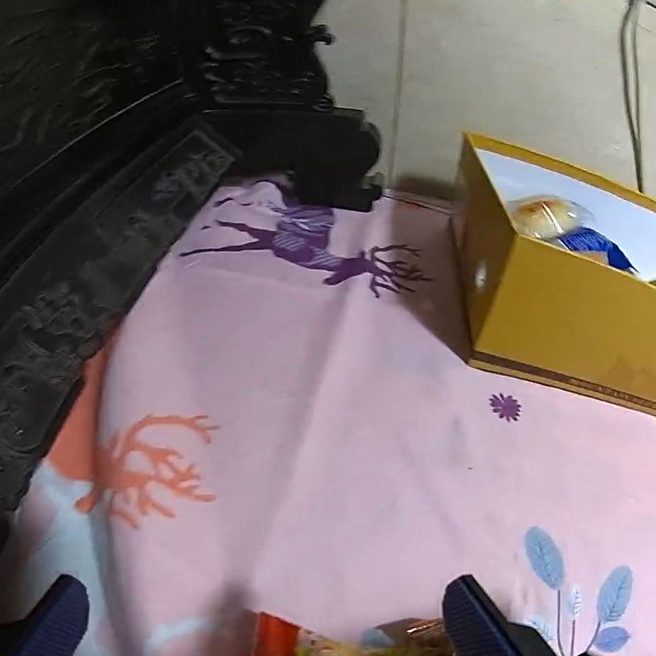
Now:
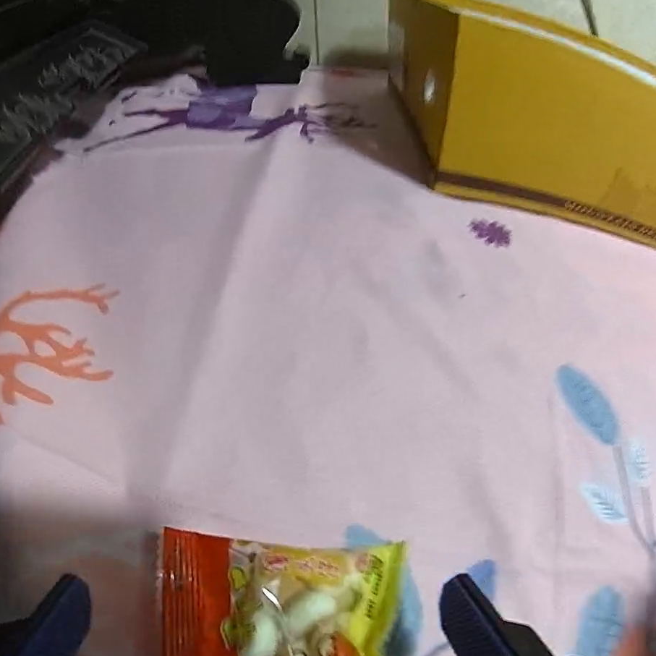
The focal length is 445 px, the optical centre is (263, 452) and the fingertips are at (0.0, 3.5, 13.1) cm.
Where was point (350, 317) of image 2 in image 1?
[387, 478]
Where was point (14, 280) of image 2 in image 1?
[135, 398]
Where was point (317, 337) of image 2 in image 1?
[363, 493]
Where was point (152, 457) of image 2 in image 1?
[243, 566]
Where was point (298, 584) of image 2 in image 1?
out of view
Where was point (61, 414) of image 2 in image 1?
[180, 526]
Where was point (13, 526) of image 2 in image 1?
[145, 607]
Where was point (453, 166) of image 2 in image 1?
[486, 349]
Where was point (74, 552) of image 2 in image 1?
[188, 627]
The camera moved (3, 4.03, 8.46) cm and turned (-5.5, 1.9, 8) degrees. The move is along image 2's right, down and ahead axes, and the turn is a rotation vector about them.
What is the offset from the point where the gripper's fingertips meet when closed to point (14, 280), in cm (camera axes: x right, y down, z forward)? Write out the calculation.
In image 1: (135, 398)
Lens distortion: too large to triangulate
Depth ~ 19.2 cm
Right of the camera ~ -12.9 cm
Down from the camera ~ -8.9 cm
Offset = (right, down, depth) - fingertips = (-12.9, -8.9, 19.2) - (0.0, 3.5, 13.1) = (-12.9, -12.4, 6.1) cm
Between the fingers? no
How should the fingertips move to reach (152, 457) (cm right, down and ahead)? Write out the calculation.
In image 1: (243, 566)
Lens distortion: small
Corrected for the turn = (243, 566) rotated by (5.5, -1.9, -8) degrees = (242, 524)
Shift in x = 242 - 152 = 90 px
Pixels from centre = 242 - 263 = -21 px
Depth = (focal length * move right - pixels from centre * move ahead) / shift = (445 * 3 - (-21) * 8.46) / 90 = (1335 - (-177.66)) / 90 = 1512.66 / 90 = 16.8 cm
Right of the camera = (x - centre x) * depth / focal length = (152 - 263) * 16.8 / 445 = -4.2 cm
Down from the camera = (y - centre y) * depth / focal length = (457 - 452) * 16.8 / 445 = 0.2 cm
Offset = (right, down, depth) - fingertips = (-4.2, 0.2, 16.8) - (0.0, 3.5, 13.1) = (-4.2, -3.3, 3.7) cm
Between the fingers? no
